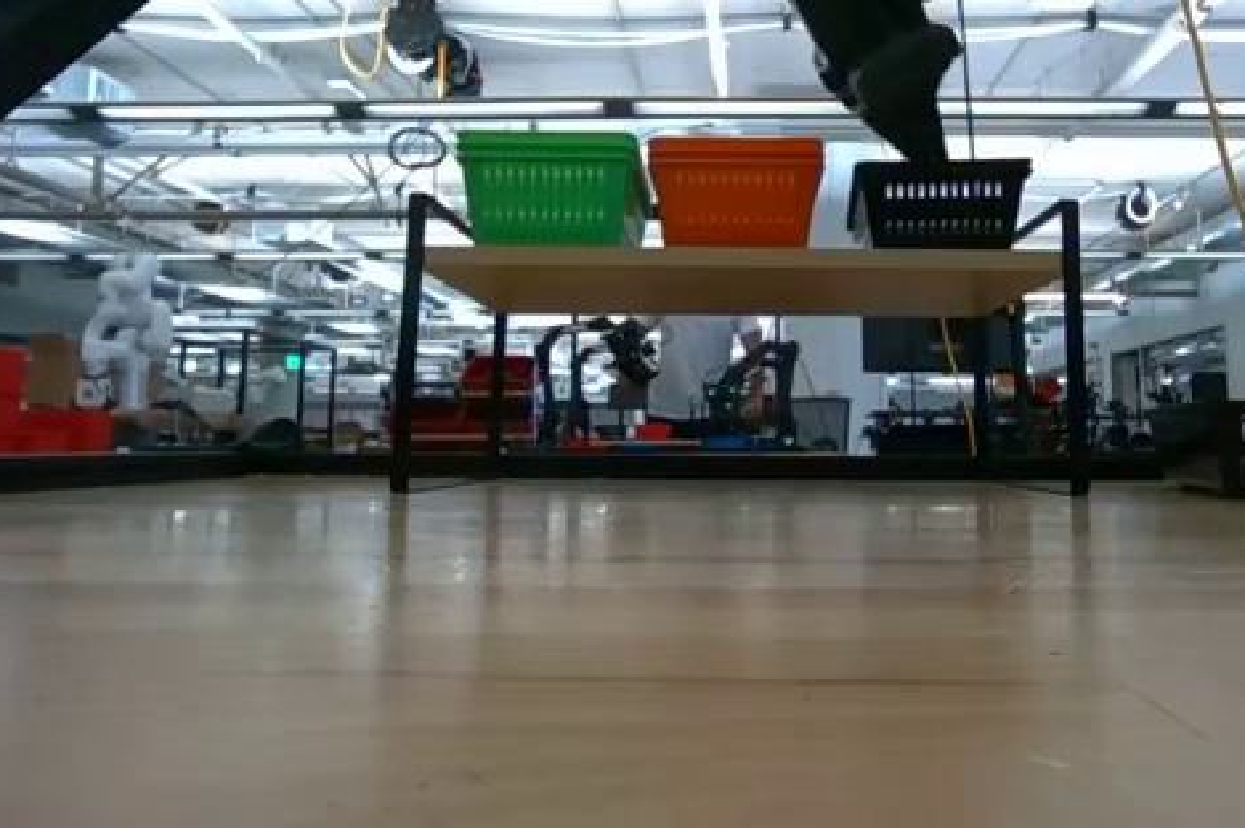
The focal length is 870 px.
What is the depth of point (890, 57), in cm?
43.6
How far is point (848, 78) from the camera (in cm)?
44.9
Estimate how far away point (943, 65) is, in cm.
43.9
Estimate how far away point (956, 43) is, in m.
0.437
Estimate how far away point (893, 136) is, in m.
0.512
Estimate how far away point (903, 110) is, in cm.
50.9
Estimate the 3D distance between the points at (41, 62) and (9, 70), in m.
0.014
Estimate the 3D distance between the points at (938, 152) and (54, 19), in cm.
45.3
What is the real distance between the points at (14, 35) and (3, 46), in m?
0.007
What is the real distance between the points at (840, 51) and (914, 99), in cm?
5.2
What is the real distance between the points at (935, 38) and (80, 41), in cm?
41.7
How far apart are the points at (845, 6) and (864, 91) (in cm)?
7.6
